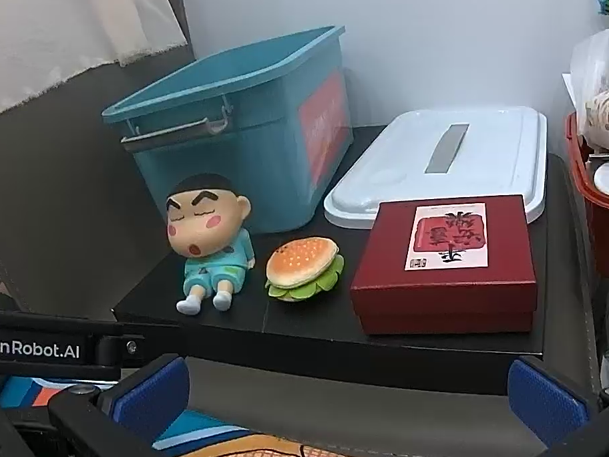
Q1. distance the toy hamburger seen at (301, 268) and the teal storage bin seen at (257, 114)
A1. 5.4 inches

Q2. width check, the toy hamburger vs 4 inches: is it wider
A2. no

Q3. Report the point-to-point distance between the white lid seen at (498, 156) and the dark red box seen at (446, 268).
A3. 8.6 inches

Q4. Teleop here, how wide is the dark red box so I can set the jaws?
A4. 4.2 inches

